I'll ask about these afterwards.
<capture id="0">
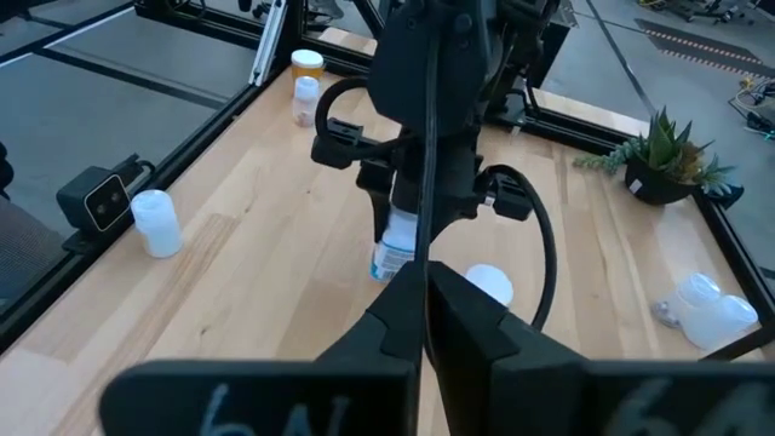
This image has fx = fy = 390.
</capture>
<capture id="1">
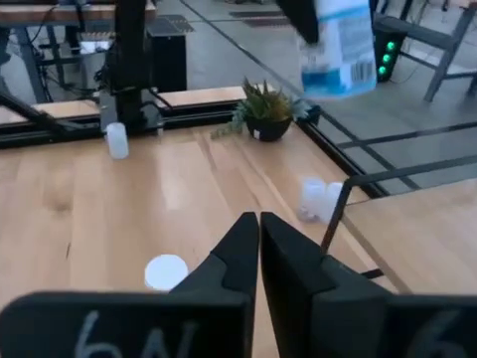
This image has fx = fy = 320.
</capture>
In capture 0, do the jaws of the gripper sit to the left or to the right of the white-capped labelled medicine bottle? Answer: right
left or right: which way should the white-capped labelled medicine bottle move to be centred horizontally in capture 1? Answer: left
